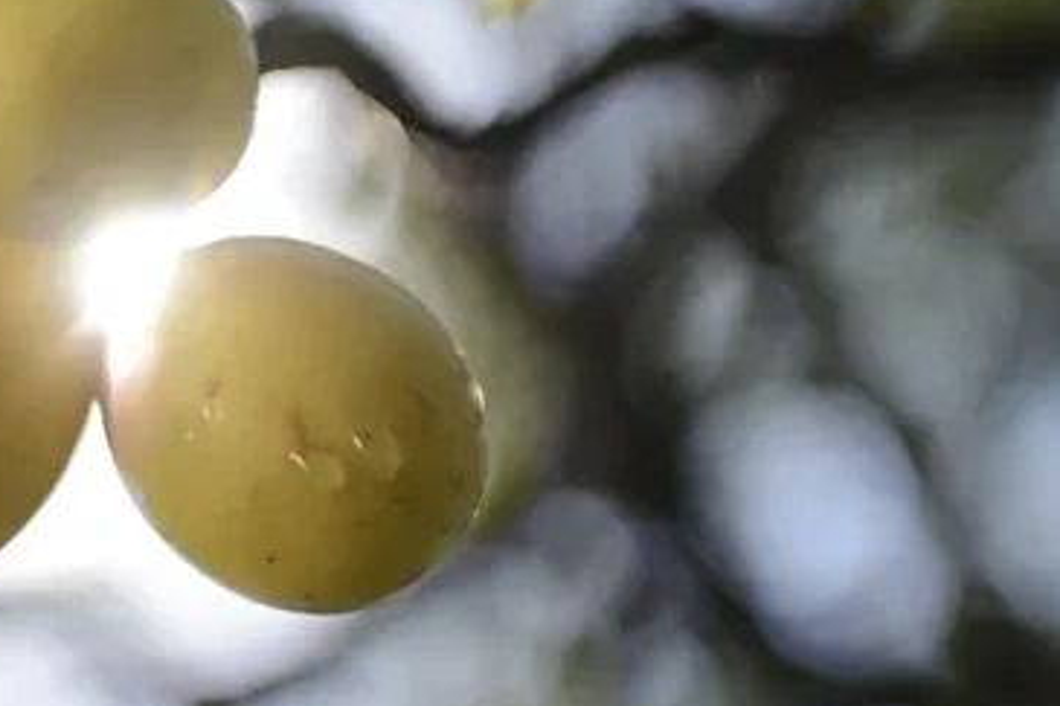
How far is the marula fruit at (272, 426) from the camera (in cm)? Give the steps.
Edge pixels: (104, 426), (484, 426)
Real span ≈ 2.9 cm
Apparent span = 484 - 104 = 380 px
Focal length ≈ 8750 px
Depth = focal length × real span / apparent span = 8750 × 2.9 / 380 = 66.8 cm
